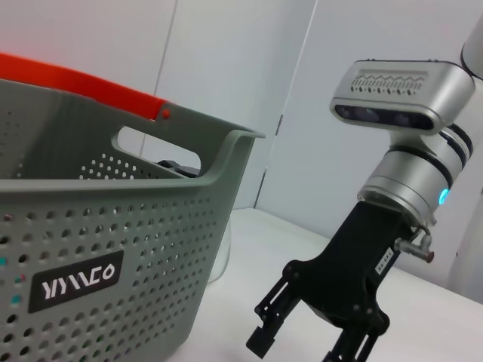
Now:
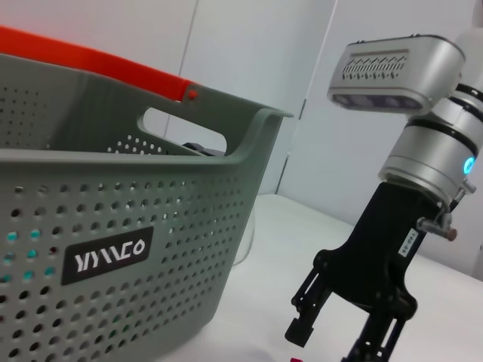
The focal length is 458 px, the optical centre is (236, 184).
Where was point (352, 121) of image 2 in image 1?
[328, 136]
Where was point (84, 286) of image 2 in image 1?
[52, 313]
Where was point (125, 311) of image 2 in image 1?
[95, 336]
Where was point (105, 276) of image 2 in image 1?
[74, 302]
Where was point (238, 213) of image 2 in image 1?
[211, 233]
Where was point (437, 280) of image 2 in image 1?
[411, 292]
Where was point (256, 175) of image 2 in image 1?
[229, 195]
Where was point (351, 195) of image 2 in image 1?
[327, 209]
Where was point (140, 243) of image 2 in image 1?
[110, 267]
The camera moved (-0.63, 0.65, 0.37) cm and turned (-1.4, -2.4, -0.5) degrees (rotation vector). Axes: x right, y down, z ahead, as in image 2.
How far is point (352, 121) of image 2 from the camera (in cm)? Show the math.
Match in image 1: (328, 136)
Lens distortion: small
With the camera's turn undone = (328, 136) rotated by (1.4, 2.4, 0.5) degrees = (349, 125)
Shift in y = 125 - 121 = 4 px, too small to triangulate
Estimated depth ≈ 89.7 cm
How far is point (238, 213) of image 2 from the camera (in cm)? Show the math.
Match in image 1: (211, 233)
Lens distortion: small
With the camera's turn undone = (211, 233) rotated by (1.4, 2.4, 0.5) degrees = (230, 222)
Shift in y = 222 - 213 = 9 px, too small to triangulate
Estimated depth ≈ 35.2 cm
